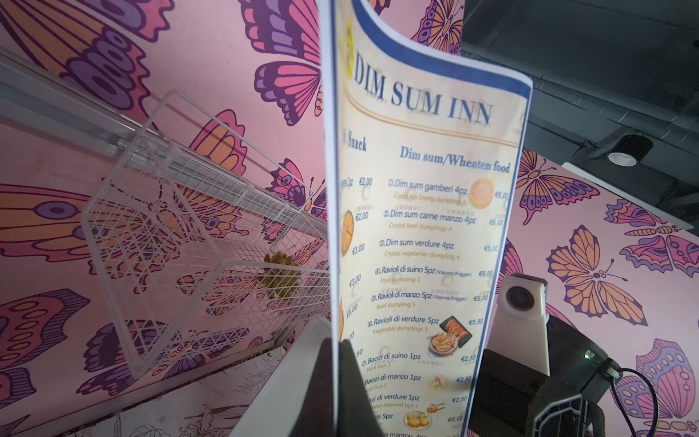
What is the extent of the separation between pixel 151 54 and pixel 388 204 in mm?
235

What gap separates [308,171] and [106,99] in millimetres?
294

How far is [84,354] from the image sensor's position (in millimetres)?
329

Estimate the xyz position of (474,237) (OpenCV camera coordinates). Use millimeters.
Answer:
(79, 12, 142)

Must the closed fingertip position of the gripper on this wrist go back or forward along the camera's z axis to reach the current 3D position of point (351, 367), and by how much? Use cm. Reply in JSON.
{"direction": "back", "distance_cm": 1.9}

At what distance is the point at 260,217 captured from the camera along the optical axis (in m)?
0.435

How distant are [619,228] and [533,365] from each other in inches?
25.35

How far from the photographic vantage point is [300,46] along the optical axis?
12.27 inches

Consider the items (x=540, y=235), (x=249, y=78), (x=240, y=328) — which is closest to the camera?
(x=249, y=78)

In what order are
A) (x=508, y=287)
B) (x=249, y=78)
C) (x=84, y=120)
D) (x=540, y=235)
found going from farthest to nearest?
(x=540, y=235), (x=249, y=78), (x=508, y=287), (x=84, y=120)

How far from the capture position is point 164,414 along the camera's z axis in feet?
1.416

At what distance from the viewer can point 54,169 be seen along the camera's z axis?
7.96 inches

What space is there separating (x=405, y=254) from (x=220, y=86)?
0.858ft

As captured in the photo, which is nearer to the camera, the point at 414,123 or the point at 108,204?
the point at 414,123

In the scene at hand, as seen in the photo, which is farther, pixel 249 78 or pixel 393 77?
pixel 249 78

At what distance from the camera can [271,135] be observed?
0.356m

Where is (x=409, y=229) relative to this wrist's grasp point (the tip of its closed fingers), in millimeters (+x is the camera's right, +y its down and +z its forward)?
(37, -43, 31)

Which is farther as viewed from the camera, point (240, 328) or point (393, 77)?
point (240, 328)

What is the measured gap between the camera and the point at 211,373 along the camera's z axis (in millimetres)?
565

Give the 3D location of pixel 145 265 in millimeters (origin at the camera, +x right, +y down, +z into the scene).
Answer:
(-252, 63, 322)

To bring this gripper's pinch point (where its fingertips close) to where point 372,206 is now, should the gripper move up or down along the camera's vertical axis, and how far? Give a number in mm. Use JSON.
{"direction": "up", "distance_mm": 54}

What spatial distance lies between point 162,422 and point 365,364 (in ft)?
1.663

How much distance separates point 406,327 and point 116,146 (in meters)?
0.242

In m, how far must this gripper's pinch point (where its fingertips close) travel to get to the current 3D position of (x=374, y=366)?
0.048

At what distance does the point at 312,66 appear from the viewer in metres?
0.342

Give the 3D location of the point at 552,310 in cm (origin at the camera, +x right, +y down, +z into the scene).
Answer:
(54.0, 22.5, 61.4)

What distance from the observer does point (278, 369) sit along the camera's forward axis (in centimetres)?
42.2
